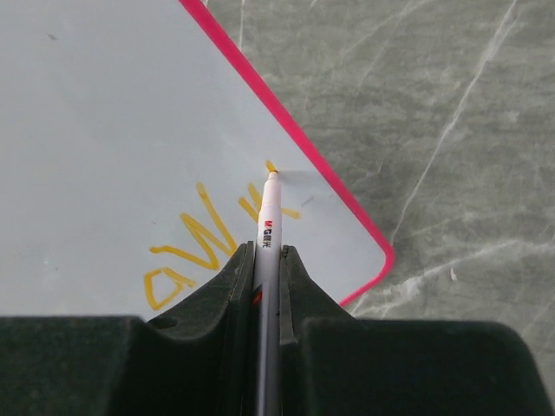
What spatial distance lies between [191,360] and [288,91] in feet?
0.985

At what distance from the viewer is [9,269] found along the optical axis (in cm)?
19.5

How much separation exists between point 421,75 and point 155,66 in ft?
0.727

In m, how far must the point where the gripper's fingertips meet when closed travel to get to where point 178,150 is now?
0.062

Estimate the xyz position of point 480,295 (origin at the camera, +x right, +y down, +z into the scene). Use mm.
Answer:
(145, 62, 264)

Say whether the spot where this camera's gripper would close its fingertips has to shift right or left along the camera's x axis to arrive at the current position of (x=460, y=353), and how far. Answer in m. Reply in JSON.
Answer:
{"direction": "right", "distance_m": 0.019}

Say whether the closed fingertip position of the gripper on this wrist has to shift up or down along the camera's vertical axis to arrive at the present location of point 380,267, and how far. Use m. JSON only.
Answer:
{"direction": "down", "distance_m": 0.023}

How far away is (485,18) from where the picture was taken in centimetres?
28.0

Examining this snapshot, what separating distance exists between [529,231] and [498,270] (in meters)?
0.035

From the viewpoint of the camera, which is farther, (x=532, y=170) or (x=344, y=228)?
(x=532, y=170)

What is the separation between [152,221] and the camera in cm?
18.8

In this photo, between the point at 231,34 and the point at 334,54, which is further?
the point at 231,34

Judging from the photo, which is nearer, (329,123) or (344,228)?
(344,228)

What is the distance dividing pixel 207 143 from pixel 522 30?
0.844 feet

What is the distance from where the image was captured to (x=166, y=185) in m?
0.177

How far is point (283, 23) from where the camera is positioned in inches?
12.95

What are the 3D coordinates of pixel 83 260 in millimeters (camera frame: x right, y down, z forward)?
(-102, 28, 199)

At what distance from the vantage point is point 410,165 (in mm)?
287

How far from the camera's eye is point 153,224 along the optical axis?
18.9 centimetres

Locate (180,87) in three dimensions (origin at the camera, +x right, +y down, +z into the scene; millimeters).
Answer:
(-39, -48, 150)

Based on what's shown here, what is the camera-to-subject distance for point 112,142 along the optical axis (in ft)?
0.525

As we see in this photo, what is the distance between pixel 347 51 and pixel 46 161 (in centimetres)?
24.2

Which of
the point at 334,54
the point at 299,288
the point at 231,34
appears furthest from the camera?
the point at 231,34

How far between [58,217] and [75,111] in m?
0.057

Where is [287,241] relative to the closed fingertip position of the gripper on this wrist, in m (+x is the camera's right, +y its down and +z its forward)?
(0.009, 0.002, 0.072)

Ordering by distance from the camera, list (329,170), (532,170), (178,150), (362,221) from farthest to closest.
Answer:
(532,170), (362,221), (329,170), (178,150)

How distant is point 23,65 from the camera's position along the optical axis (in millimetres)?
135
